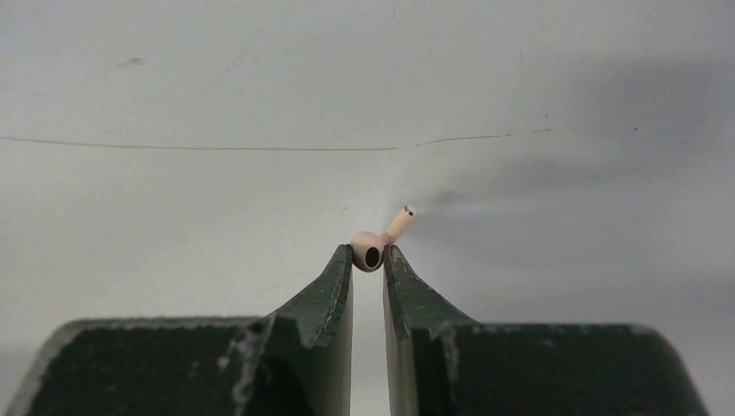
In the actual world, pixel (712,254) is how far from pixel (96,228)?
My estimate is 33.0 centimeters.
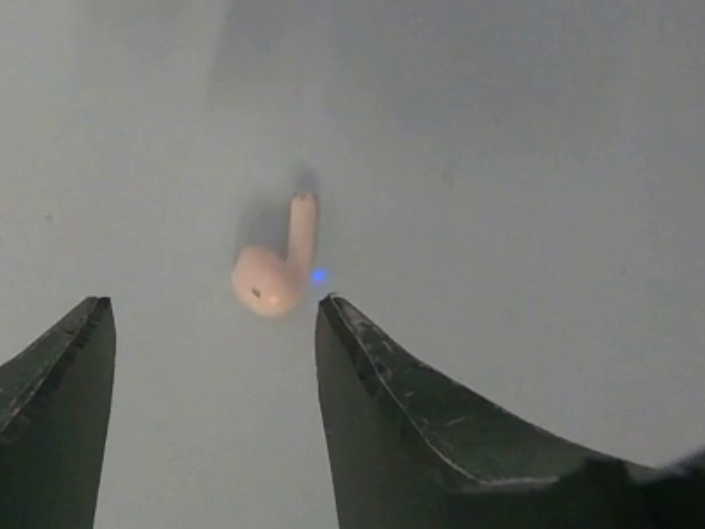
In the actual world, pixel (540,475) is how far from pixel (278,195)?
My estimate is 13.6 centimeters.
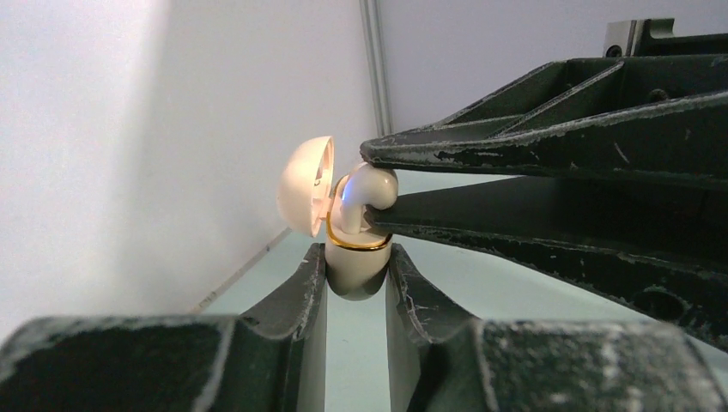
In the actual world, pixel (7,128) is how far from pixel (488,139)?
My estimate is 49.4 centimeters.
